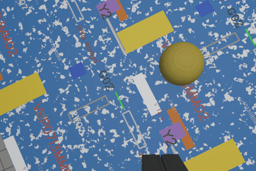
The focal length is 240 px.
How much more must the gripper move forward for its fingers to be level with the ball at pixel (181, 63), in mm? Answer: It's 105 millimetres.
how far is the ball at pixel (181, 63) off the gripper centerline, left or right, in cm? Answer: Roughly 3.9 centimetres right for the ball at pixel (181, 63).
